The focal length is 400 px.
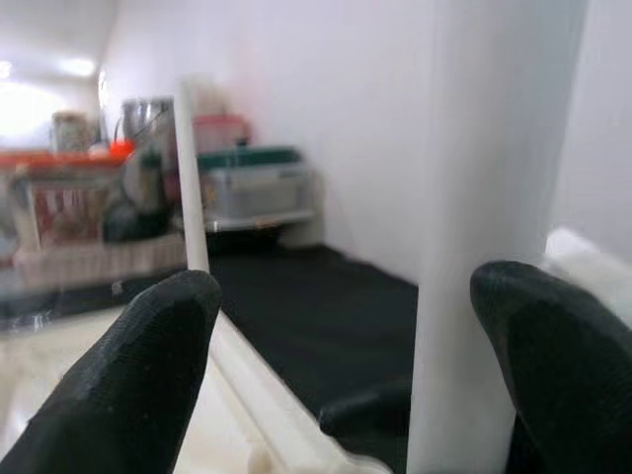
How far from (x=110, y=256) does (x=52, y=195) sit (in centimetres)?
21.9

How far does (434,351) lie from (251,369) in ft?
1.536

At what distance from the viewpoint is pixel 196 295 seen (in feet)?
0.271

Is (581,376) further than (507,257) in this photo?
No

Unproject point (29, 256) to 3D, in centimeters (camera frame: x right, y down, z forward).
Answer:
(-77.4, 4.8, 106.6)

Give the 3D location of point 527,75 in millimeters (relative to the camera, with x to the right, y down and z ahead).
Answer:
(48, -37, 92)

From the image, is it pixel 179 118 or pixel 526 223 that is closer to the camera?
pixel 526 223

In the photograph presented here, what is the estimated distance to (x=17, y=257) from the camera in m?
1.054

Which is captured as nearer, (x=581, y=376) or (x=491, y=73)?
(x=581, y=376)

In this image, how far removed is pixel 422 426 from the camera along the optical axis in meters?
0.115

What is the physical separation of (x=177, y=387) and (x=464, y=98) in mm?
90

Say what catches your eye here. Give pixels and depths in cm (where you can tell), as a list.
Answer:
- black-covered desk [297,306]
- thinner white leg [190,178]: 76.8 cm
- white wall [326,88]
- thick white table leg [474,226]: 10.0 cm

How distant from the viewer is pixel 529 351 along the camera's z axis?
0.076 metres

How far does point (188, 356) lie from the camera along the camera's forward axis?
0.077m

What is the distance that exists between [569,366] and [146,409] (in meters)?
0.071

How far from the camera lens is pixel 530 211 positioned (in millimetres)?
100

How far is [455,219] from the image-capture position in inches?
4.03

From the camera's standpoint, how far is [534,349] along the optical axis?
0.075 meters
